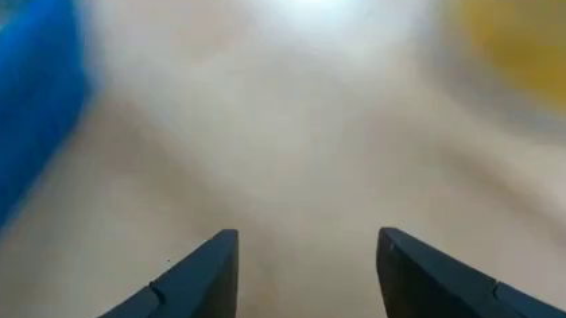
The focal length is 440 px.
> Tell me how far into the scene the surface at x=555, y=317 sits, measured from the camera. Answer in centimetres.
6.3 centimetres
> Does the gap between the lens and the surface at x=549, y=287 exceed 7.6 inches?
no
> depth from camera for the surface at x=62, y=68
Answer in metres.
0.130 metres
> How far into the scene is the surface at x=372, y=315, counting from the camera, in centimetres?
13.4 centimetres
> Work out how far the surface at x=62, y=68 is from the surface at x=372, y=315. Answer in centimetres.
12.0 centimetres
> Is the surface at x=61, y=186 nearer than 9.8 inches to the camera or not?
yes
